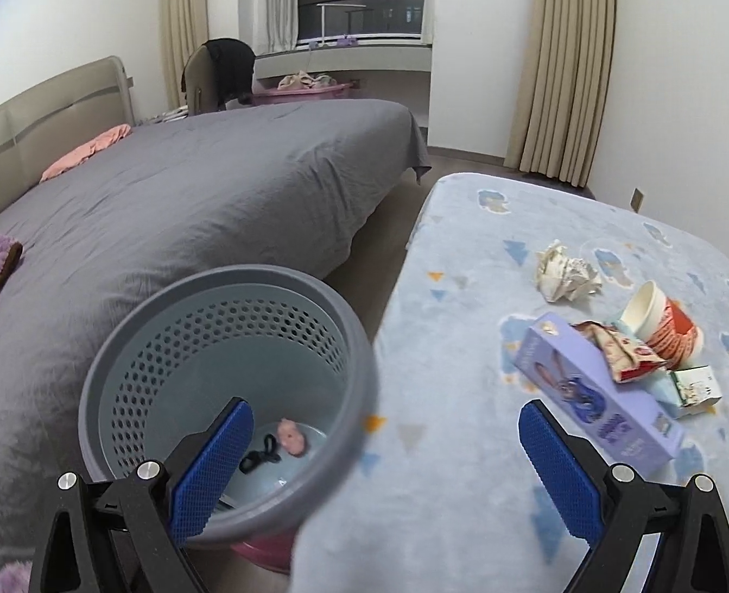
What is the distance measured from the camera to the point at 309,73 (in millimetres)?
2105

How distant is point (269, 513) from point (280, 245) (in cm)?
48.2

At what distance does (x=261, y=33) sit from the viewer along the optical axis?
197.8 centimetres

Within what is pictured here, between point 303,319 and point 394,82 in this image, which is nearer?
point 303,319

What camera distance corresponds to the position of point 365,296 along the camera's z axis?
1030 mm

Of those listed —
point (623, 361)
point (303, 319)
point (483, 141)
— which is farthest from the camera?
point (483, 141)

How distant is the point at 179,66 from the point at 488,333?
3036 mm

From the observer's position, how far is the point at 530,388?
23.0 centimetres

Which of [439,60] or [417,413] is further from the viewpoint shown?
[439,60]

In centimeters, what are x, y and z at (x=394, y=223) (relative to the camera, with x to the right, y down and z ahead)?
(12.3, -30.9, 137.8)

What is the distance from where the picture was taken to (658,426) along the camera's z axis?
0.476ft

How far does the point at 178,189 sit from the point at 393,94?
92.61 inches

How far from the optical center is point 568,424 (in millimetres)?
202

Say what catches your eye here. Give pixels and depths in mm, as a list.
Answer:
- grey perforated basket (223, 281): 333 mm
- black scrap (262, 447): 435 mm
- grey bed (196, 204): 459 mm

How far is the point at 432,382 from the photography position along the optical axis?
241mm

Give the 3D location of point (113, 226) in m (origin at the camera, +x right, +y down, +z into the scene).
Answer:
(-0.415, -0.117, 0.426)

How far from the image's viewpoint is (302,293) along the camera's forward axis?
0.314 metres

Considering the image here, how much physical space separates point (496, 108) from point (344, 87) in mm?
1127
